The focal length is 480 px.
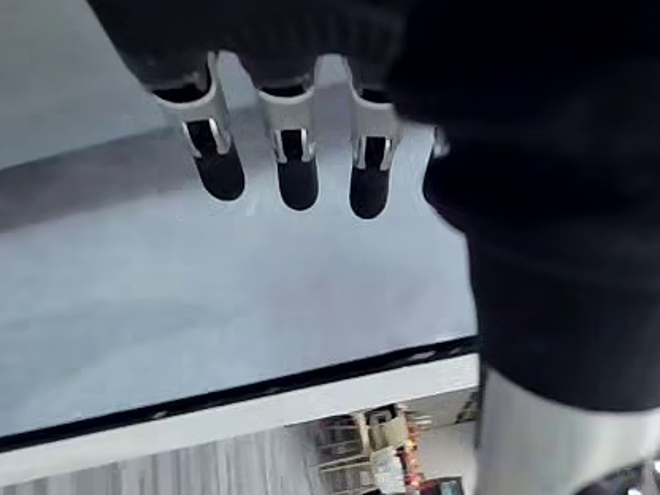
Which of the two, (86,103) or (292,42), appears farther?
(86,103)

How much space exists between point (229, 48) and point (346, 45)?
1.6cm

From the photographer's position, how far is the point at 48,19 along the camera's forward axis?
0.427 feet

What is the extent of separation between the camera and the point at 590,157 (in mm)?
50

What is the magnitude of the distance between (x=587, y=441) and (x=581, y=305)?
29 millimetres

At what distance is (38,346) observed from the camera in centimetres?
16.7

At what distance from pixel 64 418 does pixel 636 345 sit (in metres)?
0.172

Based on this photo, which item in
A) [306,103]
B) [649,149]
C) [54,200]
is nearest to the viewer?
[649,149]

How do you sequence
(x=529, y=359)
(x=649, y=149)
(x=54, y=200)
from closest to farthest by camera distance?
(x=649, y=149) < (x=529, y=359) < (x=54, y=200)

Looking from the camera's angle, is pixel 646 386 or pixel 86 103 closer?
pixel 646 386

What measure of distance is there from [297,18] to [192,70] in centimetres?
3.8

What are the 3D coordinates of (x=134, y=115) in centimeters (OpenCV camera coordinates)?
(-6.2, -4.1, 16.1)

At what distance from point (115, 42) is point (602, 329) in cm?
7.8

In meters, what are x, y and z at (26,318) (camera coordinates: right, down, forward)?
(-0.107, 0.025, 0.171)

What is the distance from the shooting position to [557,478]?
0.078 metres

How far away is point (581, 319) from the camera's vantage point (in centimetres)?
6.1

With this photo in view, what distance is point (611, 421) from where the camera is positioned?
0.070 m

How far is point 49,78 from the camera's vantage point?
14.5cm

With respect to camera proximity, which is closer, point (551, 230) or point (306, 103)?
point (551, 230)

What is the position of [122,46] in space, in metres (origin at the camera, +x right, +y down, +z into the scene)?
(-0.029, -0.028, 0.074)

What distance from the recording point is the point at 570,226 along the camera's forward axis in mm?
54

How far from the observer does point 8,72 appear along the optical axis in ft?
0.463

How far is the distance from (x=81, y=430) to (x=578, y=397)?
0.518 feet
